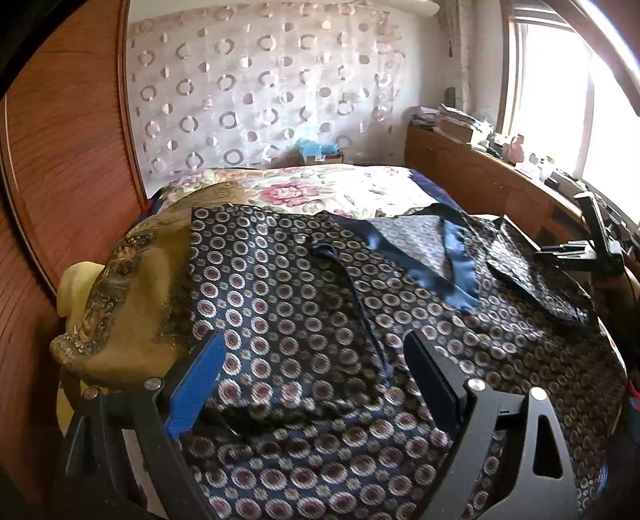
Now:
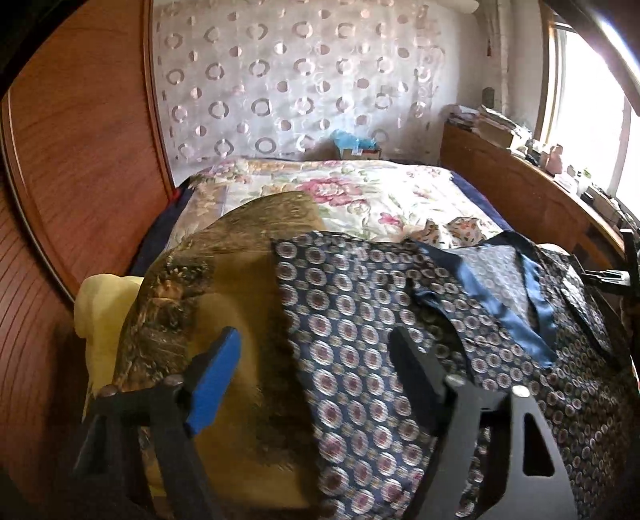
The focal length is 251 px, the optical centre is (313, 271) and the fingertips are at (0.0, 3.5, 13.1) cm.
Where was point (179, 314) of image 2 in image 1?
[130, 264]
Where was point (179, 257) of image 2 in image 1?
[135, 232]
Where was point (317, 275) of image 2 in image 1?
[221, 228]
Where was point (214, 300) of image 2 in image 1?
[153, 252]
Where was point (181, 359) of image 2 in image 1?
[126, 291]
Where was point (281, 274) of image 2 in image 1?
[193, 227]
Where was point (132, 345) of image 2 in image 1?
[96, 291]
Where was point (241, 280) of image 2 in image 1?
[172, 238]
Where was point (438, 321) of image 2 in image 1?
[332, 267]
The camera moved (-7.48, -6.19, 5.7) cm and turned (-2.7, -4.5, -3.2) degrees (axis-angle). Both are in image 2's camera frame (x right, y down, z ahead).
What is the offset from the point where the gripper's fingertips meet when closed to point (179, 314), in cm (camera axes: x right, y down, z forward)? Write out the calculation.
Match in image 1: (130, 264)
Lens distortion: too large to triangulate
Depth by eye: about 17.3 cm
Right of the camera: about -10.4 cm
Down from the camera: about 3.4 cm
From the fingertips = (right, down, depth) - fingertips = (-10.4, 3.4, 17.3) - (0.0, 3.5, 13.1) = (-10.4, -0.1, 4.2) cm
Would closing now pinch that exact spot? no
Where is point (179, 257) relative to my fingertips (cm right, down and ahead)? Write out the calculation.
Match in image 1: (135, 232)
Lens distortion: too large to triangulate
Depth by eye: about 21.6 cm
Right of the camera: about -12.9 cm
Down from the camera: about -1.3 cm
From the fingertips = (right, down, depth) - fingertips = (-12.9, -1.3, 21.6) - (0.0, 3.5, 13.1) = (-12.9, -4.8, 8.5) cm
Would closing now pinch that exact spot? no
